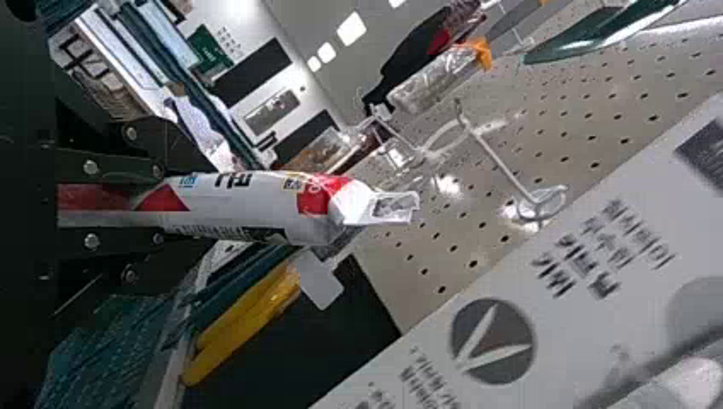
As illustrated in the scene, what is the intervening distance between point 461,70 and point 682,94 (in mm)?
182

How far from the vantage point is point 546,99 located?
0.400 metres

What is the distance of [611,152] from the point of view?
0.270m

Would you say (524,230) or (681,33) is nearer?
(524,230)

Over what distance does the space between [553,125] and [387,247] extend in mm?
195

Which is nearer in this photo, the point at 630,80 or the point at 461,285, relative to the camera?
the point at 461,285

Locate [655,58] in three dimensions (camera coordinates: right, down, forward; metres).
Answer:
(0.264, -0.132, 0.337)

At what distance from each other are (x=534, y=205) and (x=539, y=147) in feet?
0.311

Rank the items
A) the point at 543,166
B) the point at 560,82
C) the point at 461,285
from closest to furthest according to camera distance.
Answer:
the point at 461,285 → the point at 543,166 → the point at 560,82

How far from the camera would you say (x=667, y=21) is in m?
0.386

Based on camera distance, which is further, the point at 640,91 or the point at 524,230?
the point at 640,91

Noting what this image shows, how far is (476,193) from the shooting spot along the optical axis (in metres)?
0.332

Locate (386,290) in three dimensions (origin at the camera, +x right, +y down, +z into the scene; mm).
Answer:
(15, 70, 296)

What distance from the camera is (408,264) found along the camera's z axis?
1.003 feet

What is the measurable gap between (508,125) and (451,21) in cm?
21.8

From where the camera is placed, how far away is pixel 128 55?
1.464 metres

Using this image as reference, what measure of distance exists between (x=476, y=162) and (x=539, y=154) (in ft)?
0.215

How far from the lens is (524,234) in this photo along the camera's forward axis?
254 mm

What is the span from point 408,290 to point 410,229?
0.081 m

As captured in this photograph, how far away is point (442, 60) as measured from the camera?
381 millimetres

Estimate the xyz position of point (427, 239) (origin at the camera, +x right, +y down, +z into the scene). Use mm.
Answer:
(52, 32, 320)

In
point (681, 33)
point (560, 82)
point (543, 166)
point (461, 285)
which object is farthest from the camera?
point (560, 82)

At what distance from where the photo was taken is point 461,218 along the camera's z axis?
0.314 metres
